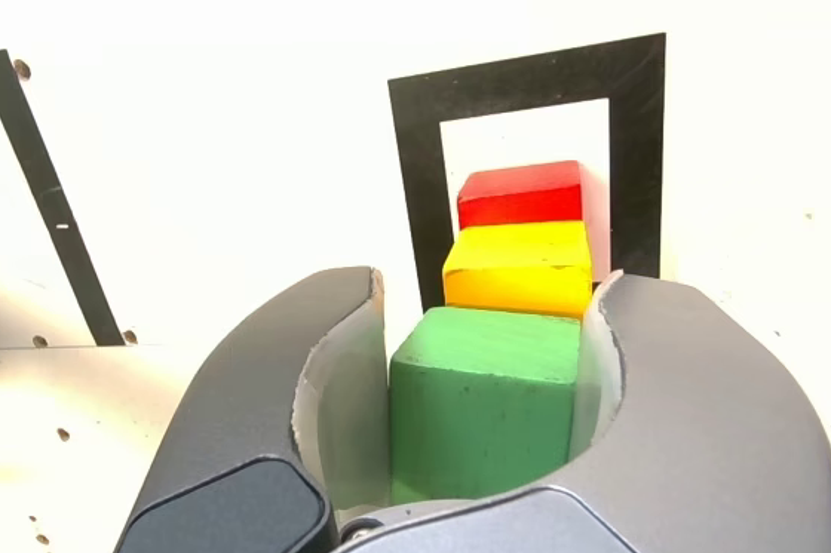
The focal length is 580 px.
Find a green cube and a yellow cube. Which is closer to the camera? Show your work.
Green cube: at (511, 404), depth ≈ 11.5 cm
Yellow cube: at (530, 267), depth ≈ 15.6 cm
Comparison: 11.5 < 15.6
Closer to the camera: green cube
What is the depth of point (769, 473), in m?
0.062
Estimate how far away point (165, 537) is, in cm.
6.6
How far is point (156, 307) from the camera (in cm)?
29.8
